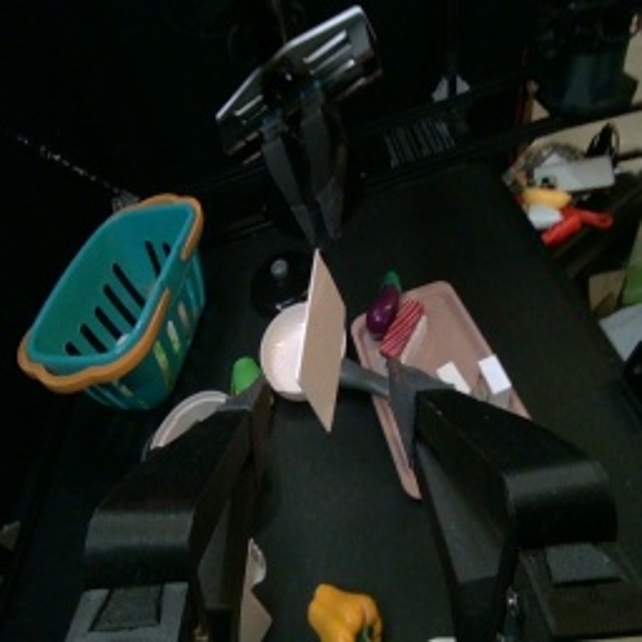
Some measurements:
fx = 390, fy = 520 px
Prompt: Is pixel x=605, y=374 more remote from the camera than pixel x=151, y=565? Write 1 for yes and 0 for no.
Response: 1

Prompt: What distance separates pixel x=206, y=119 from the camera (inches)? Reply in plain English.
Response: The camera is 34.3 inches from pixel x=206, y=119.

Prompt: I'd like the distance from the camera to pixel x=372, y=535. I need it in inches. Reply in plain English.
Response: 16.1 inches from the camera.

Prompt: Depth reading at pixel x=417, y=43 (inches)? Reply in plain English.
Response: About 32.2 inches.

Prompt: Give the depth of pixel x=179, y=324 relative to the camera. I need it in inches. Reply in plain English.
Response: Its depth is about 23.4 inches.

